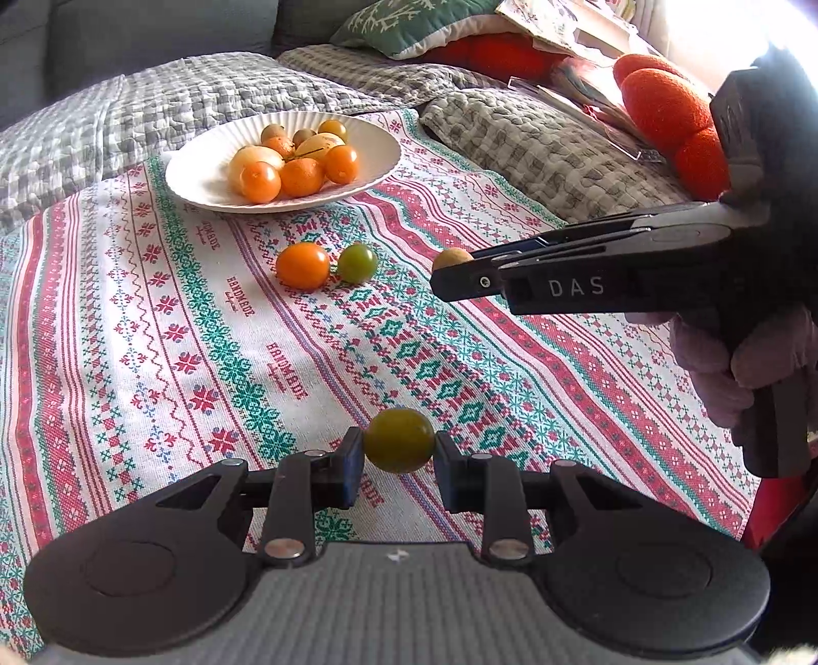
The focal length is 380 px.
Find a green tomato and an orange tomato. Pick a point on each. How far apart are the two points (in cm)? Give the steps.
Green tomato: at (356, 262), depth ≈ 24.0 cm
Orange tomato: at (302, 266), depth ≈ 22.9 cm
Gap in the image plane ≈ 3.3 cm
Depth gap = 24.0 − 22.9 = 1.1 cm
Distance = √(gap in the image plane² + depth gap²) = √(3.3² + 1.1²) = 3.5 cm
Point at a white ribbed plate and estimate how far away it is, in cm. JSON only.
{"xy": [197, 169], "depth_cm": 27.9}
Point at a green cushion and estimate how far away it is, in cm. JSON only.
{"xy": [402, 28], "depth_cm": 45.1}
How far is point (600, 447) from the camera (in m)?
0.193
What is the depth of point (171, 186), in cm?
24.0
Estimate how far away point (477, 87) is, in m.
0.502
